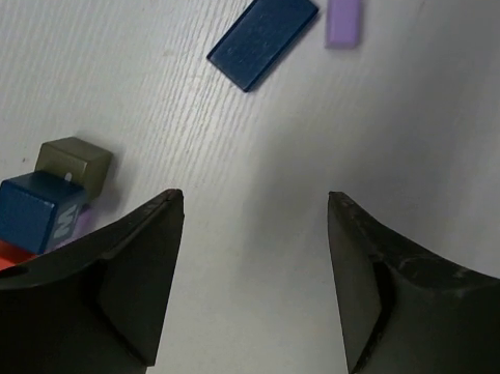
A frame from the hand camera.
Horizontally, the blue cube at pixel <37, 210> falls on this side of the gripper in the photo: left
Horizontal move in the image needed to bring the flat blue bar to the olive block at pixel <76, 166>: left.
The correct sideways move for the gripper to line up with the small purple block at pixel <344, 12> is to the right.
Along the image's vertical axis, the olive block at pixel <76, 166> is displaced from the small purple block at pixel <344, 12> in this direction: down.
